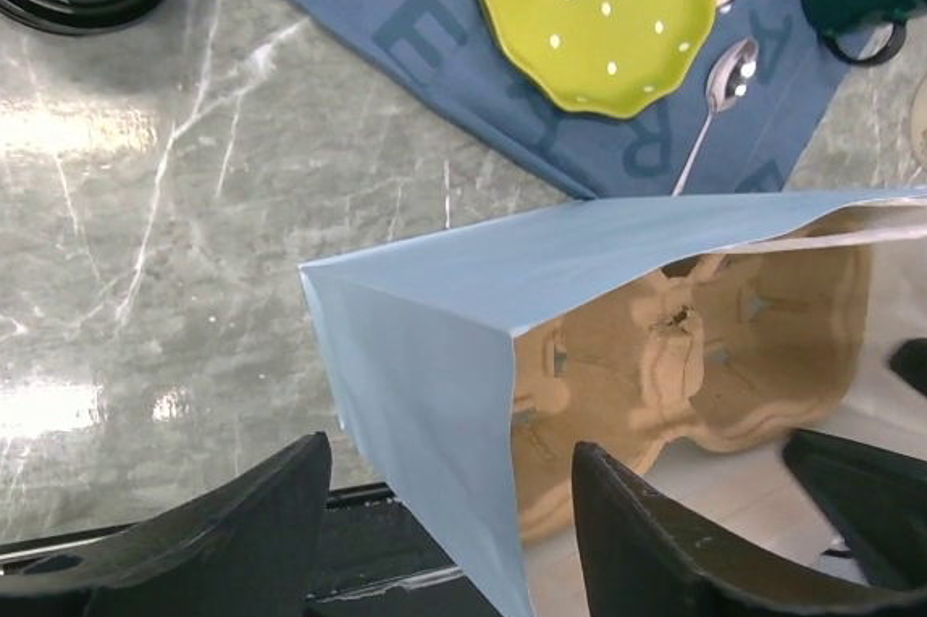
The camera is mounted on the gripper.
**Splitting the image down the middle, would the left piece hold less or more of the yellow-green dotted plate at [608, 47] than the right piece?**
Less.

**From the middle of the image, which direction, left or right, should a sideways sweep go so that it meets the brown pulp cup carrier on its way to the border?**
Right.

